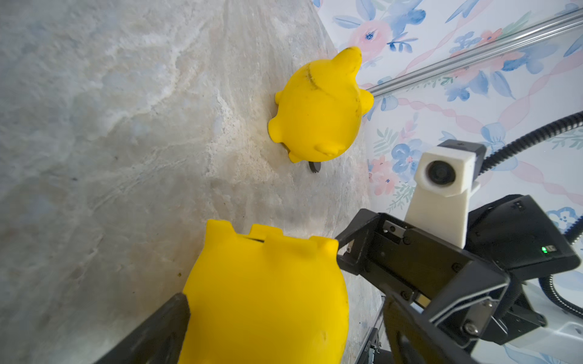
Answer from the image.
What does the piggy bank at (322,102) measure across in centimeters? 13.1
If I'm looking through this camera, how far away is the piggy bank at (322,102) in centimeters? 20.8
